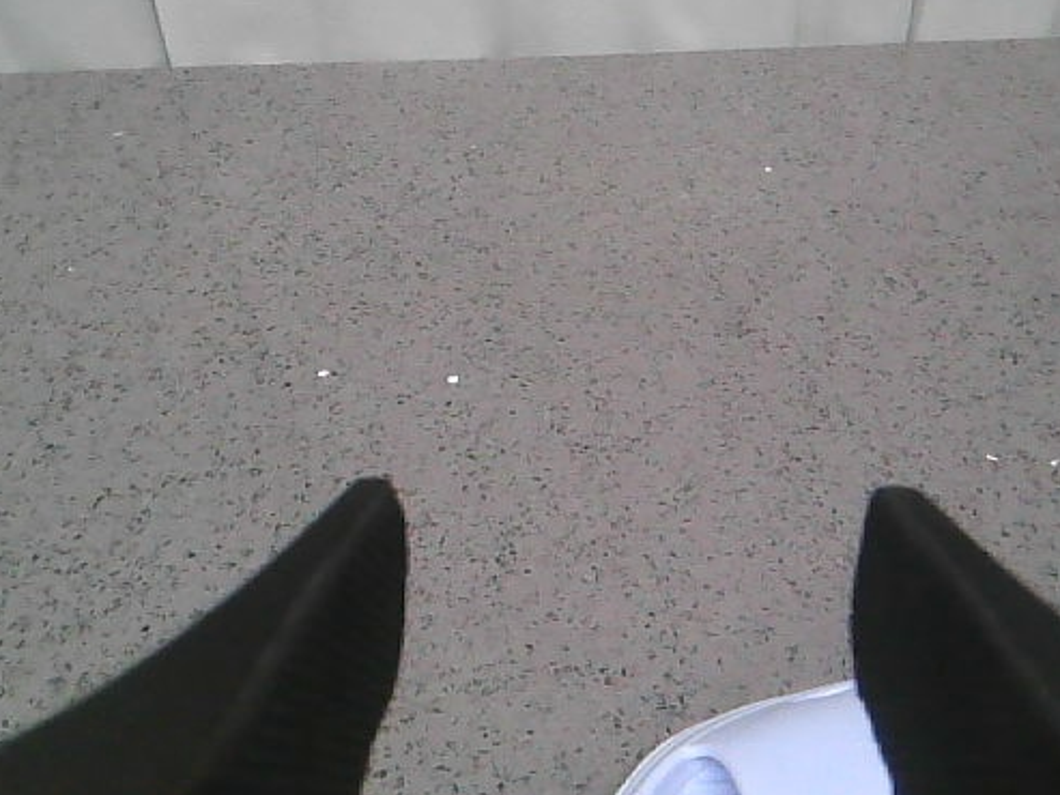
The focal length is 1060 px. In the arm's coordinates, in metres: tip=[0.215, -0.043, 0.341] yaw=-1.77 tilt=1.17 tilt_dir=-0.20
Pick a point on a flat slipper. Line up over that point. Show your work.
Flat slipper: at (768, 778)
Spot straight below the gripper: below the picture
Offset right in the picture ≈ 0.044 m
Offset up in the picture ≈ 0.051 m
Picture right, in the arm's axes = (cos(yaw), sin(yaw)) = (cos(-1.77), sin(-1.77)) = (-0.198, -0.980)
Picture up, in the arm's axes = (-sin(yaw), cos(yaw)) = (0.980, -0.198)
Move = offset right * picture right + offset up * picture up = 0.044 * (-0.198, -0.980) + 0.051 * (0.980, -0.198) = (0.041, -0.053) m
Goal = tip + move = (0.215, -0.043) + (0.041, -0.053) = (0.256, -0.096) m
Distance to move = sqrt(0.041^2 + (-0.053)^2) = 0.067 m
Lined up before the move (within 0.02 m)? 0.067 >= 0.02, so no
